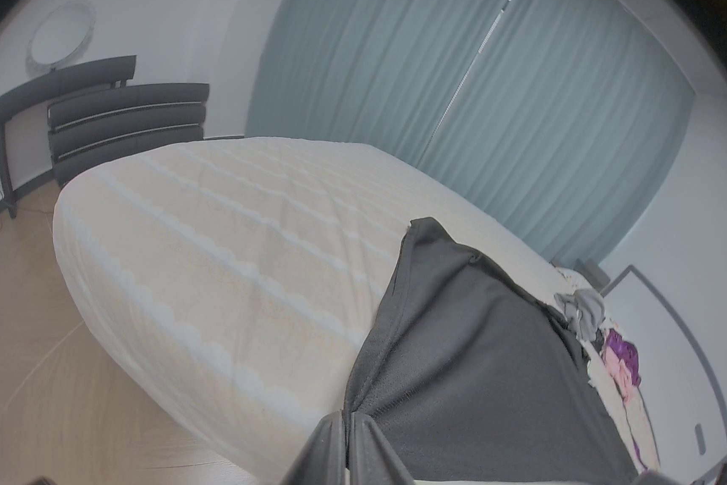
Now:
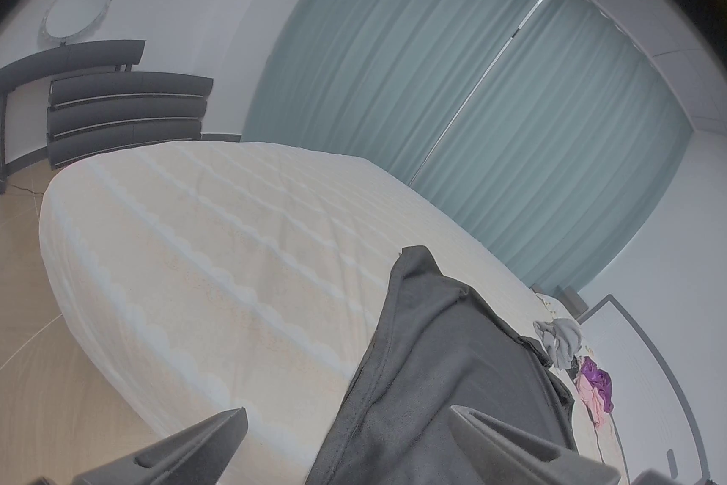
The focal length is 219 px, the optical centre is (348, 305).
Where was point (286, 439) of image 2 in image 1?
[288, 404]
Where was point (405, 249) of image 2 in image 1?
[413, 221]
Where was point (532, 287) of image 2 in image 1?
[552, 261]
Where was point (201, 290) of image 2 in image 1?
[204, 267]
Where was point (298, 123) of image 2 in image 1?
[297, 118]
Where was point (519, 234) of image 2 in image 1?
[533, 207]
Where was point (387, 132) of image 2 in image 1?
[387, 116]
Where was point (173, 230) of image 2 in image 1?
[177, 219]
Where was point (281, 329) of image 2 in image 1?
[283, 298]
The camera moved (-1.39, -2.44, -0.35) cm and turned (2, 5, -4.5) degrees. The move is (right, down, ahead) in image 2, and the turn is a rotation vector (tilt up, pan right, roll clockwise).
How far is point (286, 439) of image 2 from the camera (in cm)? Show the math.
Same point in image 1: (288, 404)
Lens distortion: too large to triangulate
Depth by eye ≈ 12.9 cm
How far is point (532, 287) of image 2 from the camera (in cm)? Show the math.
Same point in image 1: (552, 261)
Lens distortion: too large to triangulate
Depth by eye ≈ 149.7 cm
